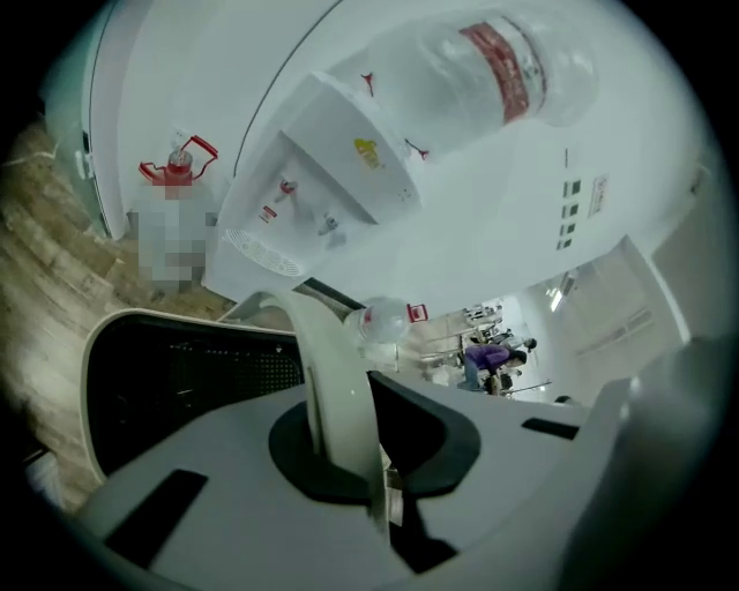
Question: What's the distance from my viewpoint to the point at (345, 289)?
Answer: Estimated at 41.0 inches.

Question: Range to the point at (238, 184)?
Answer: Estimated at 9.8 inches.

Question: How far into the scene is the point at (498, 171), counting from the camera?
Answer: Close to 16.6 inches.

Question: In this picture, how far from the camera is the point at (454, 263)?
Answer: Roughly 32.6 inches.

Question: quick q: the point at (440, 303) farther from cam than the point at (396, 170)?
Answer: Yep

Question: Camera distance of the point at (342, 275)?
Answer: It's 36.3 inches away.

